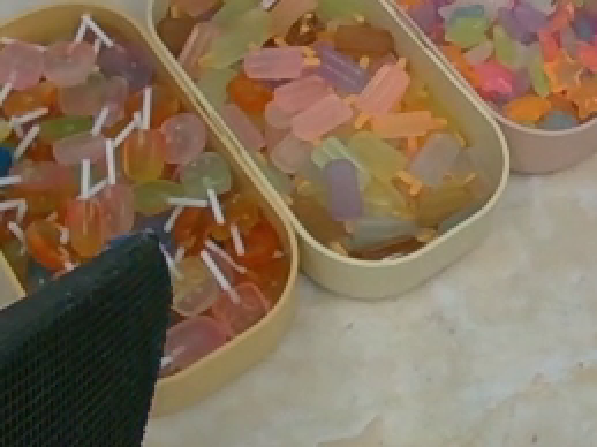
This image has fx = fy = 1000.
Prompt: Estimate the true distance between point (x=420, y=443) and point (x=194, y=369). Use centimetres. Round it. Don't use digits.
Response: Ten centimetres

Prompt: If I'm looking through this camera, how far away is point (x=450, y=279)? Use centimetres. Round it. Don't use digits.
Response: Forty-five centimetres

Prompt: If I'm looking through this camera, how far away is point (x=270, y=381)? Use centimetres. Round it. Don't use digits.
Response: Forty-three centimetres

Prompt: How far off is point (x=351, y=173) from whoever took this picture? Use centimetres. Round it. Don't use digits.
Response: Forty-four centimetres

